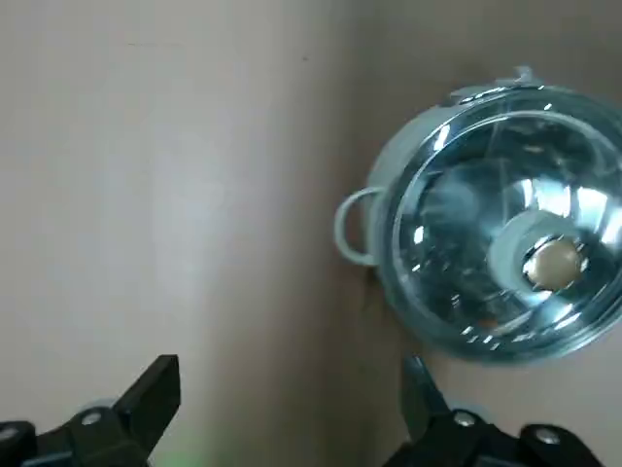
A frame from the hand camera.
I'm about to grab the round knob. How wide is it, in m? Return JSON. Answer: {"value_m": 0.036}
i need the depth for the round knob
[m] Return JSON. Answer: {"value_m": 0.254}
